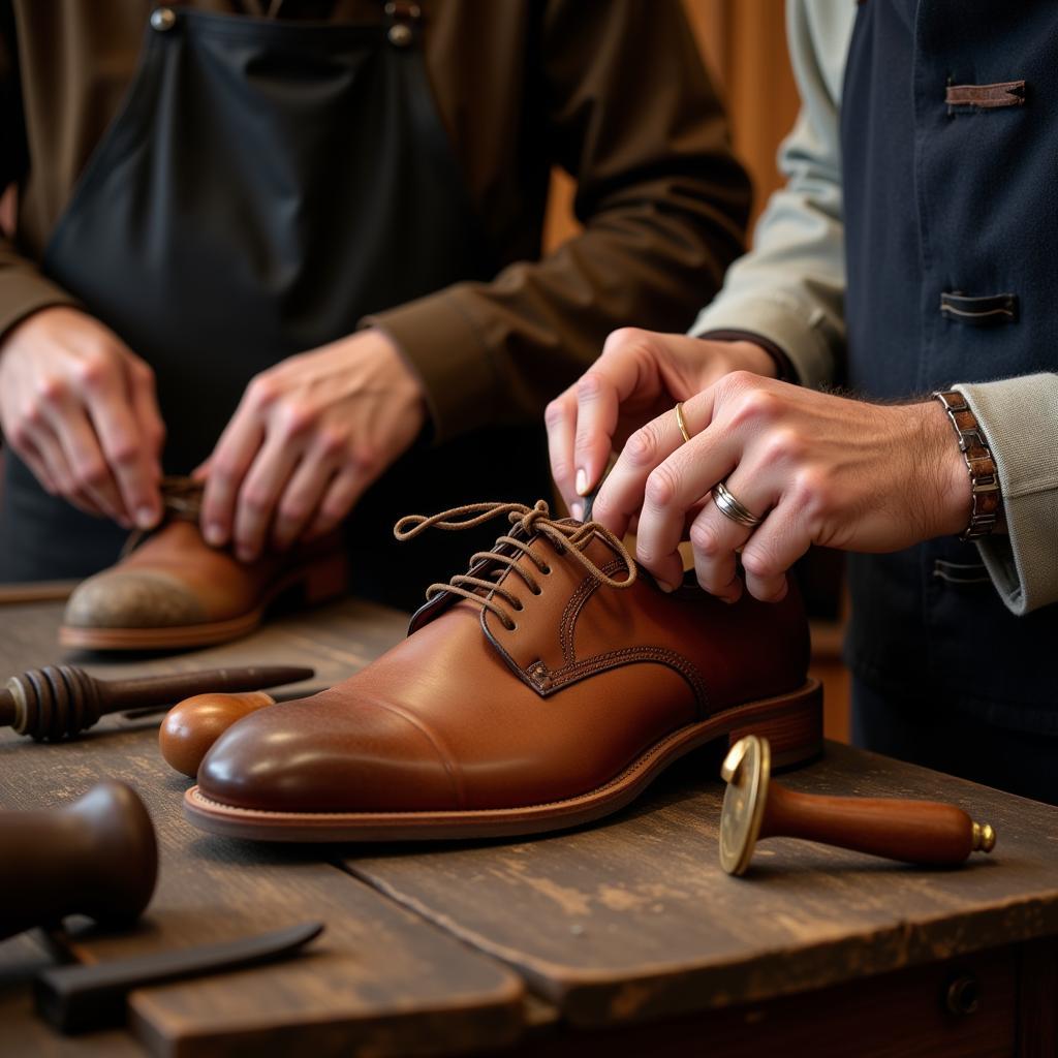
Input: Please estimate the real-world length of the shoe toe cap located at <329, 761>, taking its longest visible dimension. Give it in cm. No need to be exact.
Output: ~10 cm
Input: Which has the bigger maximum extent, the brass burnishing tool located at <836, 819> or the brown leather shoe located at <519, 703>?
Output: the brown leather shoe
